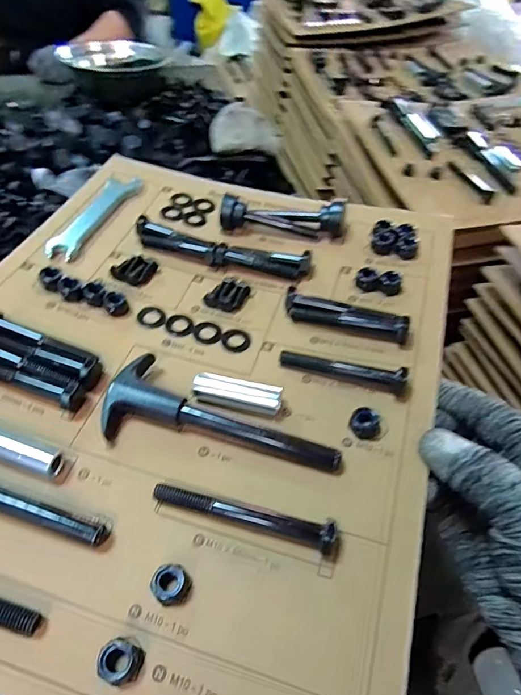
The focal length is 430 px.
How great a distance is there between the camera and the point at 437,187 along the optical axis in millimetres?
567

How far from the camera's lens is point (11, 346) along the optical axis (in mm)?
249

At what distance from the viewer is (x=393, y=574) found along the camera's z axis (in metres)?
0.184

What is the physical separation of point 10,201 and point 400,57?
76.7cm

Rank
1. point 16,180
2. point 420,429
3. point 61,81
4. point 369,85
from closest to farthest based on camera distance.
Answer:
point 420,429, point 16,180, point 369,85, point 61,81

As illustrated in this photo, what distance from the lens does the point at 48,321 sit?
277 millimetres

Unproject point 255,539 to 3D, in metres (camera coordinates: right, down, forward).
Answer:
(-0.002, 0.095, 0.197)

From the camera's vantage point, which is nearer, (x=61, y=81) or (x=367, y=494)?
(x=367, y=494)

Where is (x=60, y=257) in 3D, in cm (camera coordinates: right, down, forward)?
(-14.5, -6.2, 31.7)

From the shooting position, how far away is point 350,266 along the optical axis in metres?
0.326

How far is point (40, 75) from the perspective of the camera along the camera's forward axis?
1233 mm

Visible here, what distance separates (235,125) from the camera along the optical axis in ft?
2.907

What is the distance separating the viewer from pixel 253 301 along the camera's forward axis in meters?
0.304

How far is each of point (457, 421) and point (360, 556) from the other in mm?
100

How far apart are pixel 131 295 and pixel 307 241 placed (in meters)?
0.143

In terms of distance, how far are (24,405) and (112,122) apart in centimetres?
73.2

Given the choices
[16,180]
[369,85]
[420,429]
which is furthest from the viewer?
[369,85]

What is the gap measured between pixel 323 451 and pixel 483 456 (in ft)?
0.253

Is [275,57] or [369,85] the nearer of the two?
[369,85]

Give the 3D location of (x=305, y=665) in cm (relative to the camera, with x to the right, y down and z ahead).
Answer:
(1.9, 13.3, 16.2)

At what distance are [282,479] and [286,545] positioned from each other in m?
0.035

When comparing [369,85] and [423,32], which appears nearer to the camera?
[369,85]

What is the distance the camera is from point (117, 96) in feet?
2.937
